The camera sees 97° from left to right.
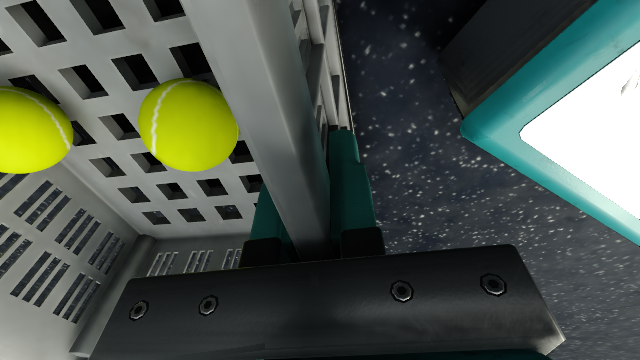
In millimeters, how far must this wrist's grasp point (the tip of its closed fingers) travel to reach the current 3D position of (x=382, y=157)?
228

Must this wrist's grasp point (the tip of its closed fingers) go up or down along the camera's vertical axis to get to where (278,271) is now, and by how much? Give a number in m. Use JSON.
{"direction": "down", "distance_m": 0.028}

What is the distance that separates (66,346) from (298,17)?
366mm

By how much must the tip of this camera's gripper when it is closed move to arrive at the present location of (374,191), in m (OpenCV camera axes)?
(0.073, 0.022, 0.258)

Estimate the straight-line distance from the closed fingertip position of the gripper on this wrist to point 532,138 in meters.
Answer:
0.11

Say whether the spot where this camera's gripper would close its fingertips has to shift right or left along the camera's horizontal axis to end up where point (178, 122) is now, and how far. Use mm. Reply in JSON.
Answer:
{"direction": "left", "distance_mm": 88}

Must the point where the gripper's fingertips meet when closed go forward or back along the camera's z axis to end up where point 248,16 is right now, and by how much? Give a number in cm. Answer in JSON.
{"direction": "back", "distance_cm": 9.2}

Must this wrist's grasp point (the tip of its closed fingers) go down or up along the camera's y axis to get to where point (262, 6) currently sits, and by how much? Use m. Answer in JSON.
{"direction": "up", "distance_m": 0.020}

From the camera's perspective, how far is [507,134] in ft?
0.48

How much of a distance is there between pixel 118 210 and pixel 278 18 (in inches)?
14.97

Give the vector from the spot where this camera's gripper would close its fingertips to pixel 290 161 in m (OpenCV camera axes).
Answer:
(-0.007, 0.002, -0.073)

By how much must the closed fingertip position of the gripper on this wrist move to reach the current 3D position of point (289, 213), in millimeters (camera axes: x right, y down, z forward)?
(-9, 14, -61)

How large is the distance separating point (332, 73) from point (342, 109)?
0.03m

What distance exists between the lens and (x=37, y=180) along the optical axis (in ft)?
0.87

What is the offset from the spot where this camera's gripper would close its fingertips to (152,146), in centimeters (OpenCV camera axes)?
(-10.9, -1.5, 5.3)

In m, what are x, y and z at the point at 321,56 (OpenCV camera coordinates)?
(0.001, -0.050, 0.115)

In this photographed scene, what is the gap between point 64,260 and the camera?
28.2 centimetres

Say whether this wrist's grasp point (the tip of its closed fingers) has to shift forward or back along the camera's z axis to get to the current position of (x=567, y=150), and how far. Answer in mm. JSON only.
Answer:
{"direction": "forward", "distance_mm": 20}

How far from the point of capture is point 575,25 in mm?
119

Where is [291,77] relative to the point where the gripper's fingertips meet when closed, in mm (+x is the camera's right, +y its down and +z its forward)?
(-7, -14, -74)
